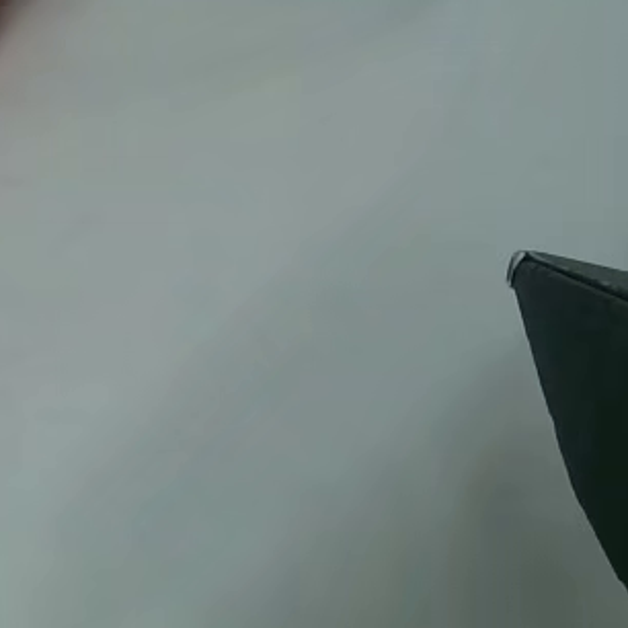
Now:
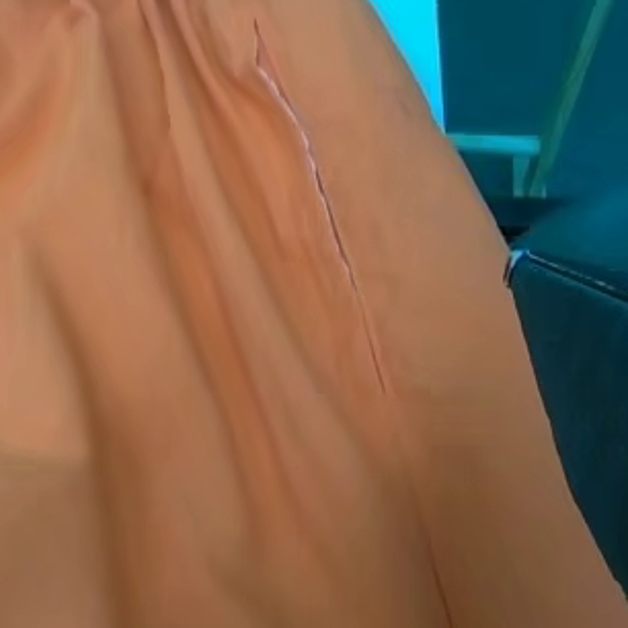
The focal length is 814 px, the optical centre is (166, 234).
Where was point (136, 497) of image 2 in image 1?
hidden
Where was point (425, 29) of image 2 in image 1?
out of view
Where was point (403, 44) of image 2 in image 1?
out of view
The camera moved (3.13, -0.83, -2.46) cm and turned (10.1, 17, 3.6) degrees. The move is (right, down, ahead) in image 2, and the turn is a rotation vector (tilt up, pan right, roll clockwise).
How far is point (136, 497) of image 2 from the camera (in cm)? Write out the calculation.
Match in image 1: hidden, so can't triangulate
Depth by eye ≈ 16.6 cm
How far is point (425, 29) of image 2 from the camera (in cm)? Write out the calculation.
Match in image 1: out of view, so can't triangulate
Depth by eye ≈ 27.1 cm
